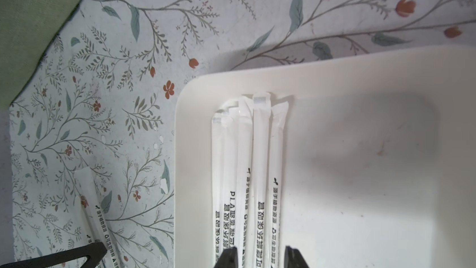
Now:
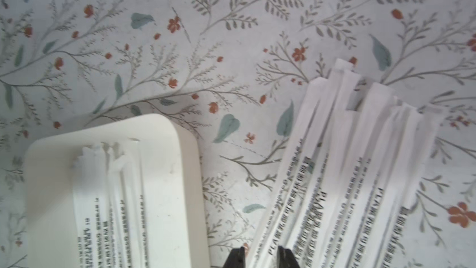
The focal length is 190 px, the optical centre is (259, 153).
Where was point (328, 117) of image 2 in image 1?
out of view
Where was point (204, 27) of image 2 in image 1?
out of view
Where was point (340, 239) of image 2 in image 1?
out of view
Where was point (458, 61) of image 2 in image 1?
out of view
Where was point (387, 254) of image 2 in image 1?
out of view
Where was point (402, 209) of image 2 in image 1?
out of view
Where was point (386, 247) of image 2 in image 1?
out of view
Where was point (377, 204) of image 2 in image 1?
out of view
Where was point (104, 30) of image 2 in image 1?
out of view
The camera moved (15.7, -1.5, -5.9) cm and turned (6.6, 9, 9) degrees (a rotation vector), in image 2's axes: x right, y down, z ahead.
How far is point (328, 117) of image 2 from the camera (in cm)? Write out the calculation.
Match in image 1: out of view, so can't triangulate
Estimated depth ≈ 16.9 cm
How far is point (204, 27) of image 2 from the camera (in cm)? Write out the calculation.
Match in image 1: out of view, so can't triangulate
Estimated depth ≈ 20.1 cm
